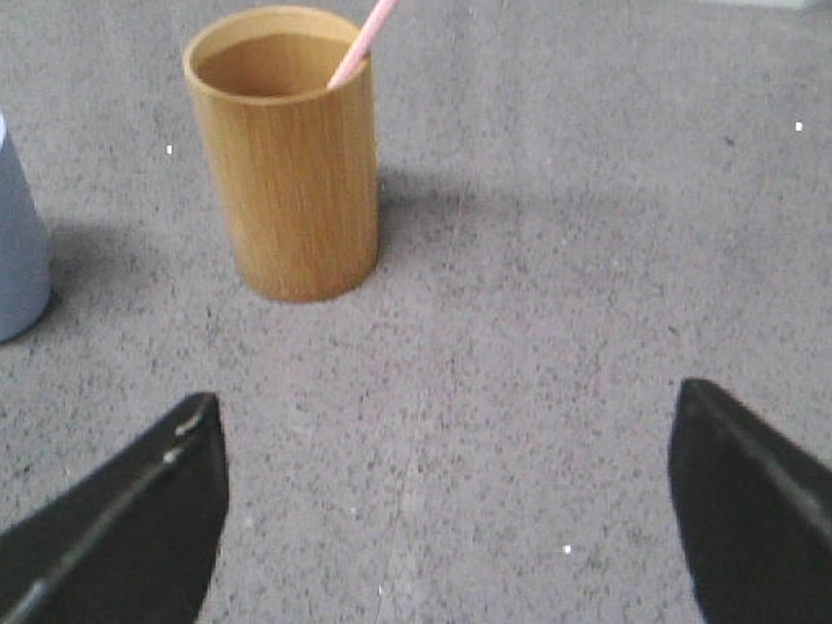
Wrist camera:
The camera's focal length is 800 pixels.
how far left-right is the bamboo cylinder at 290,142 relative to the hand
0.072 meters left

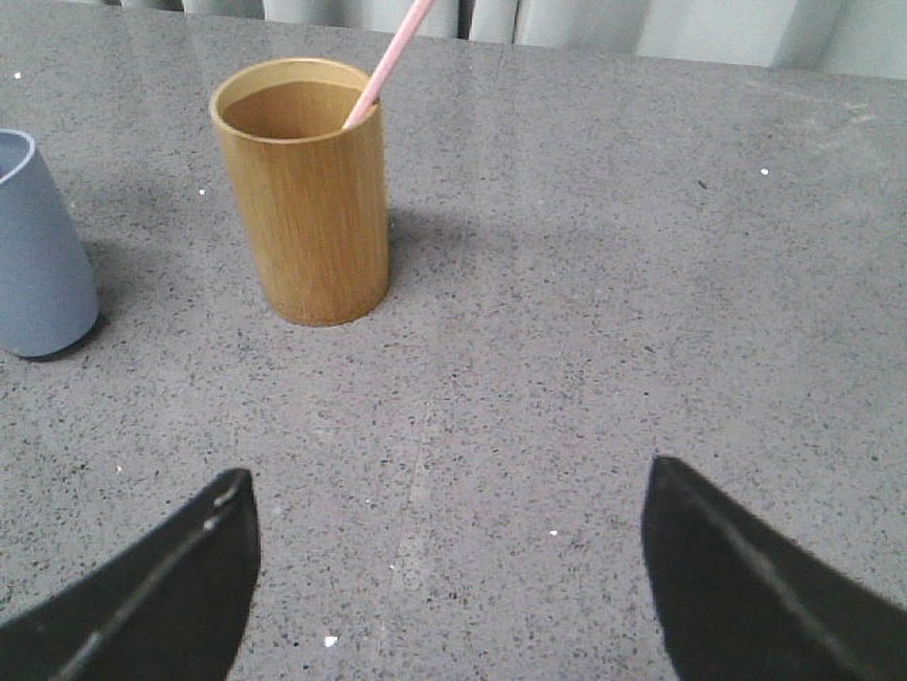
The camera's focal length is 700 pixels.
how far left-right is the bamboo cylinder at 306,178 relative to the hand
0.072 meters left

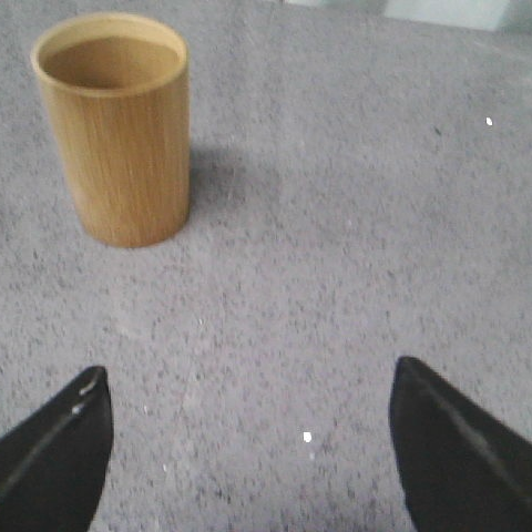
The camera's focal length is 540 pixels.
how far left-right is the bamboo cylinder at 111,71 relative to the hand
0.088 meters left

